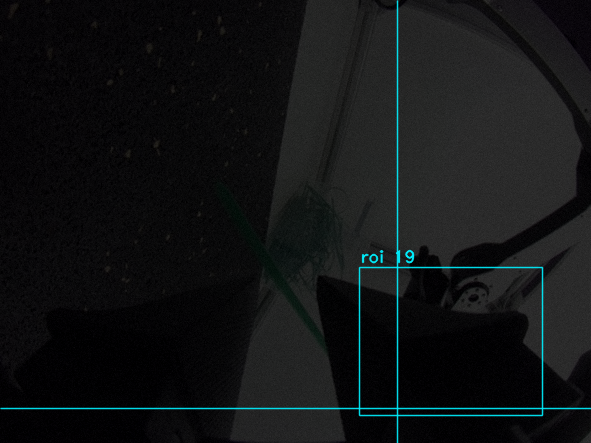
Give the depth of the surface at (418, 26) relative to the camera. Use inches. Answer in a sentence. Measured from the camera, the surface at (418, 26) is 18 in away.
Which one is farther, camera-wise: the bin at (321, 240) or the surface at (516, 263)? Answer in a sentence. Of the bin at (321, 240) and the surface at (516, 263), the more remote from the camera is the bin at (321, 240).
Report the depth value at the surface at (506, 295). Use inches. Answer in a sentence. From the lens, the surface at (506, 295) is about 28 in away.
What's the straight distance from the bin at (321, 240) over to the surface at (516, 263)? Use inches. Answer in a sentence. Between the bin at (321, 240) and the surface at (516, 263), the distance is 12 in.
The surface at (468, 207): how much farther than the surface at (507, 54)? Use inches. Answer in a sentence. From the camera, the surface at (468, 207) is more distant than the surface at (507, 54) by 10 in.
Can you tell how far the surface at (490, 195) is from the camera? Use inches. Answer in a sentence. The estimated depth of the surface at (490, 195) from the camera is 25 in.
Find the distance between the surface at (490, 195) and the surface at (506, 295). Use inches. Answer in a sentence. Between the surface at (490, 195) and the surface at (506, 295), the distance is 15 in.
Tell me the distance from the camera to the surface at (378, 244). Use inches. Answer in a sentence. The distance from the camera to the surface at (378, 244) comes out to 34 in.
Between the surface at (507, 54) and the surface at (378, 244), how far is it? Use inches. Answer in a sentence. From the surface at (378, 244) to the surface at (507, 54) it is 27 in.
